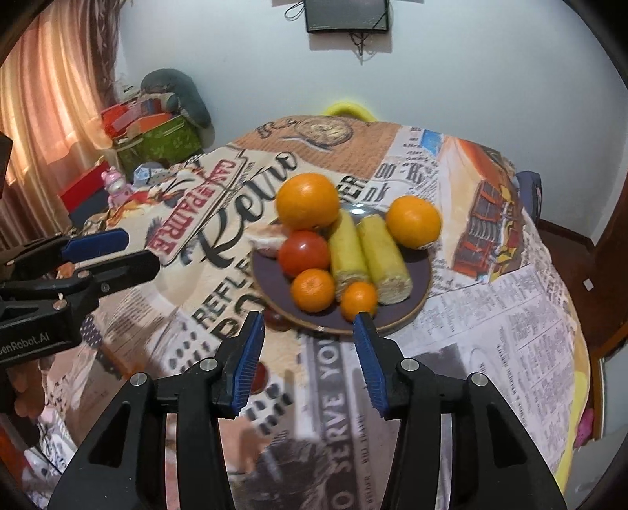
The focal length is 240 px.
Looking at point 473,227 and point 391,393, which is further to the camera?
point 473,227

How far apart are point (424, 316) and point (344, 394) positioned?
106mm

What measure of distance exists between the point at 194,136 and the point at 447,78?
5.049 ft

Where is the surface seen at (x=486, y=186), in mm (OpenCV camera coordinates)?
(321, -132, 333)

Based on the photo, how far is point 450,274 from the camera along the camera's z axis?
0.776 feet

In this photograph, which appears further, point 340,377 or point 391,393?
point 340,377

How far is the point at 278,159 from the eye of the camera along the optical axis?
1.352 feet

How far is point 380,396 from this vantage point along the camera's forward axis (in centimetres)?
6.7

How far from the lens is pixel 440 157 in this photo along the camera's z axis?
392 millimetres

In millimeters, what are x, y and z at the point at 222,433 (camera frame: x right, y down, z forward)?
(-64, 133, 143)

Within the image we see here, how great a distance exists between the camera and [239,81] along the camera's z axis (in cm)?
109.0

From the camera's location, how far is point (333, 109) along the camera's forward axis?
1.09 meters

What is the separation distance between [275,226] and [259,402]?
7.23 inches

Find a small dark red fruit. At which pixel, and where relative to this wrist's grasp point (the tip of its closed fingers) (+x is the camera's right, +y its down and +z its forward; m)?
(274, 319), offset (-0.030, 0.016, 0.082)

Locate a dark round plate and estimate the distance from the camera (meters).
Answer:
[418, 270], 0.235 meters

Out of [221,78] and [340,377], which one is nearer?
[340,377]

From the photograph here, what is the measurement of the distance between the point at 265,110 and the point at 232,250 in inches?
49.81

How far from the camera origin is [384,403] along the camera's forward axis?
6.4cm

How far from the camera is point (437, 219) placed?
8.97 inches

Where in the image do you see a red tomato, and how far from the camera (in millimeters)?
(304,252), 219 millimeters
